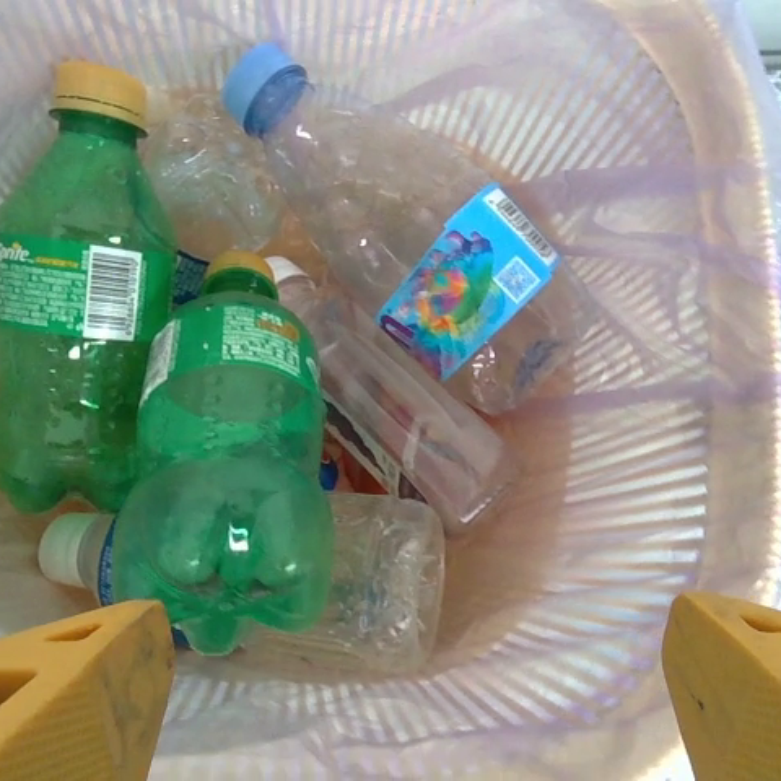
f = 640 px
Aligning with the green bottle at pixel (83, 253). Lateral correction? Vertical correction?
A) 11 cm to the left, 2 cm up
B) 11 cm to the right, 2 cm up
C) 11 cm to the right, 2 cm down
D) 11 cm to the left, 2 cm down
A
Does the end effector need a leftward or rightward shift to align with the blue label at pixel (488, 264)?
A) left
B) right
B
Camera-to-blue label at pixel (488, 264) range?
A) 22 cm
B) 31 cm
A
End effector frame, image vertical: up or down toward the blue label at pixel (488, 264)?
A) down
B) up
B
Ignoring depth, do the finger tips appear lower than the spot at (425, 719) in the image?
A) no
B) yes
A
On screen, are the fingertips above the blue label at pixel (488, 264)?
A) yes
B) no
B
